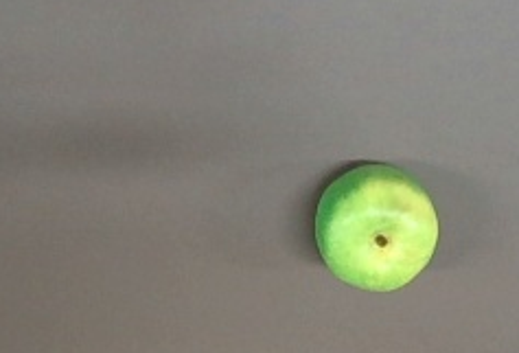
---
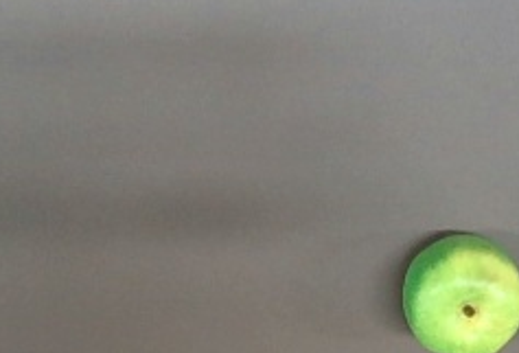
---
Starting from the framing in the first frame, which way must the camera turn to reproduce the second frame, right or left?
left
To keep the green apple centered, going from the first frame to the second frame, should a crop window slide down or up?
down
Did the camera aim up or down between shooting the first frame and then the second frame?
up
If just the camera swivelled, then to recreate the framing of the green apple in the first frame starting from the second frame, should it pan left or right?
right
